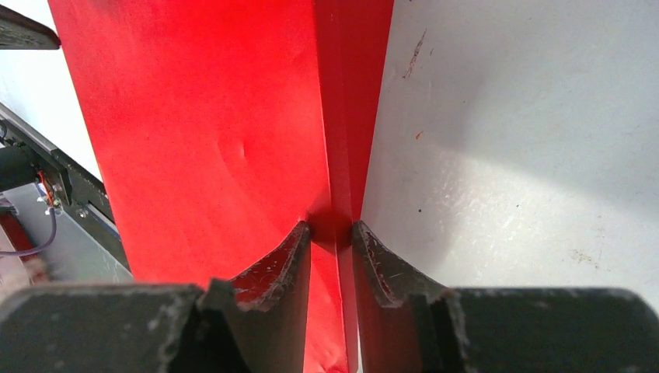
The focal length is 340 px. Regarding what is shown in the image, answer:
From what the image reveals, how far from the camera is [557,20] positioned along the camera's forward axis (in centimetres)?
12.8

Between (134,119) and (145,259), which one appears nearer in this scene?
(134,119)

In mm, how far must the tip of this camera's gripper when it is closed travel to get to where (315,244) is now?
10

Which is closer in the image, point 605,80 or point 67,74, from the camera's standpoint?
point 605,80

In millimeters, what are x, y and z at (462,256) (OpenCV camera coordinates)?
(74, 39, 189)

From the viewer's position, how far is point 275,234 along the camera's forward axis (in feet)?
0.529

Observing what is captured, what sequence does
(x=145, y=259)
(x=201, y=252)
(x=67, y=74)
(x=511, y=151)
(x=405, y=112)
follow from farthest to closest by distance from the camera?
1. (x=67, y=74)
2. (x=145, y=259)
3. (x=201, y=252)
4. (x=405, y=112)
5. (x=511, y=151)

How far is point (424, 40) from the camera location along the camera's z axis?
15.7 cm

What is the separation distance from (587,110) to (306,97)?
11.3 cm

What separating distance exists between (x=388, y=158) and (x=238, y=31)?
103mm

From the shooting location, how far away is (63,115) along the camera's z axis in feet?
1.386

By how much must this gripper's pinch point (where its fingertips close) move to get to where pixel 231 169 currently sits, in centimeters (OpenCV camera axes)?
(-4.8, -2.6, 1.1)

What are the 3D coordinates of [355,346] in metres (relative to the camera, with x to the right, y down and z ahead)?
(0.012, 0.085, 0.177)

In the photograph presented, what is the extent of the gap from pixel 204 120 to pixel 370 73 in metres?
0.084

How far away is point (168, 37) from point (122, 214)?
0.492 feet

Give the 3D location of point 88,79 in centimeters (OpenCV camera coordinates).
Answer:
(-14.7, -6.5, 19.9)

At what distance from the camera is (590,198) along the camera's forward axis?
145 mm

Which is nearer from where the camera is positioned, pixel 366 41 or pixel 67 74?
pixel 366 41

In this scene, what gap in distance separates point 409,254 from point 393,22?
13.3cm

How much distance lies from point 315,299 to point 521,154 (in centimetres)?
11.9

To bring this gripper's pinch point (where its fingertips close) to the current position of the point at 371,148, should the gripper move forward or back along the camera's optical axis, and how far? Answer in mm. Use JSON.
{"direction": "forward", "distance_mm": 46}

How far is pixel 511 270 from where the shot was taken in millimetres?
176

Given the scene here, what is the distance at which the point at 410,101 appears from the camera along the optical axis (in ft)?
0.564

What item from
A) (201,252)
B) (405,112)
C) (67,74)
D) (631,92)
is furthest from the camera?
(67,74)

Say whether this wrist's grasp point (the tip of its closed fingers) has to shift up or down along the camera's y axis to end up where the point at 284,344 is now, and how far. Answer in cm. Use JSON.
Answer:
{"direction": "down", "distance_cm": 2.0}

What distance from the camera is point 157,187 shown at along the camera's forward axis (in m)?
0.203

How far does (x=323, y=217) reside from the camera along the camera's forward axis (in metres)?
0.142
